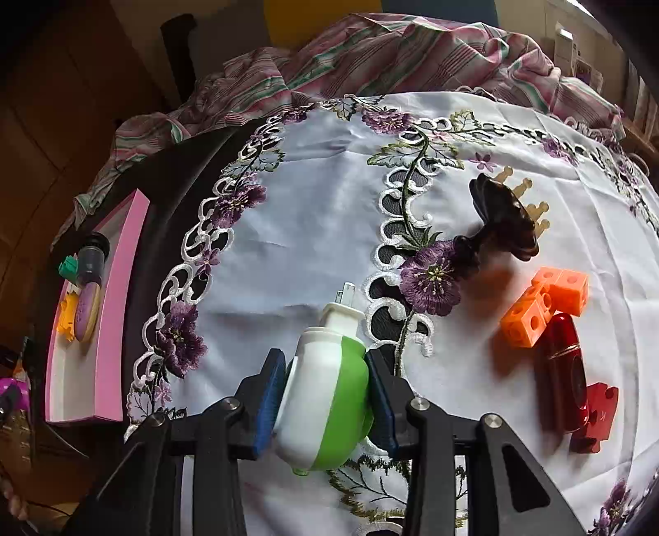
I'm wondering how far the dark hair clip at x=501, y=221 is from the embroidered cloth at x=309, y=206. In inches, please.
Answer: Estimated: 5.8 inches.
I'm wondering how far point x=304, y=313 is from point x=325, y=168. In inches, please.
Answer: Estimated: 5.8 inches.
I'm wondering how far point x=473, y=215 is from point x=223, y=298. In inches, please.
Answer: Estimated: 8.0 inches.
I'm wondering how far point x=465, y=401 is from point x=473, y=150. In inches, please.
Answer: Estimated: 9.3 inches.
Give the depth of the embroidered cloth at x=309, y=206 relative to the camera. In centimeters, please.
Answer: Roughly 20.5 centimeters from the viewpoint.
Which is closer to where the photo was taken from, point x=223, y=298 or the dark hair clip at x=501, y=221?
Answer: The dark hair clip at x=501, y=221 is closer to the camera.
